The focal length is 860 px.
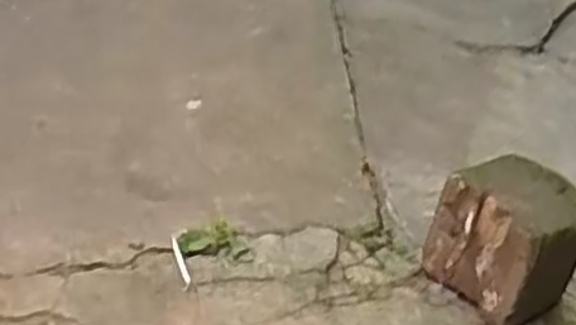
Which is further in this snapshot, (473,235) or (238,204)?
(238,204)

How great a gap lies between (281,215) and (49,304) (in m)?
0.475

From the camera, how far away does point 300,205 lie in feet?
5.314

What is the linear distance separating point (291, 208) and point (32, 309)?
20.62 inches

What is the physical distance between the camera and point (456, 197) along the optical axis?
1.409m

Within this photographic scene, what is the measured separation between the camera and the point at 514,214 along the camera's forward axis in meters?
1.354

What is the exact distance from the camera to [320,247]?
4.979 feet

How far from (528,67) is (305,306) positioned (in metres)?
1.273

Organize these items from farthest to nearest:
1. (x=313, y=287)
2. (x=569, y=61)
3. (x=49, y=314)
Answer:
1. (x=569, y=61)
2. (x=313, y=287)
3. (x=49, y=314)

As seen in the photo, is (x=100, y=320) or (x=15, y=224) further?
(x=15, y=224)

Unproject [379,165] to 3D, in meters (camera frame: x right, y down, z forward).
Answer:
(0.196, 0.005, 1.854)

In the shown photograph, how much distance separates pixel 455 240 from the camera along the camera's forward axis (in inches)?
56.23

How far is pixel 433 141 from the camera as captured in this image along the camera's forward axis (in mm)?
1917

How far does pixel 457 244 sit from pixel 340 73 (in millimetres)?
735

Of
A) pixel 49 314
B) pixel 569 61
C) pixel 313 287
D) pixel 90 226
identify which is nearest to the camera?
pixel 49 314

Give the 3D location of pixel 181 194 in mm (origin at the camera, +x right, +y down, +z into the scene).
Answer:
(-203, 60, 1640)

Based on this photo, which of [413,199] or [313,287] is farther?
[413,199]

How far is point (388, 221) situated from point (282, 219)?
0.200 m

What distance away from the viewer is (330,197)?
5.431 feet

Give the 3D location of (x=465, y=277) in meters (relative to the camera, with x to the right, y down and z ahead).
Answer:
(0.291, 0.189, 1.429)

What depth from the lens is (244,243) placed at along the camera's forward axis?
1502mm

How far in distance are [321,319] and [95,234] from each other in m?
0.468

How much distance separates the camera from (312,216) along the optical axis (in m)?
1.626
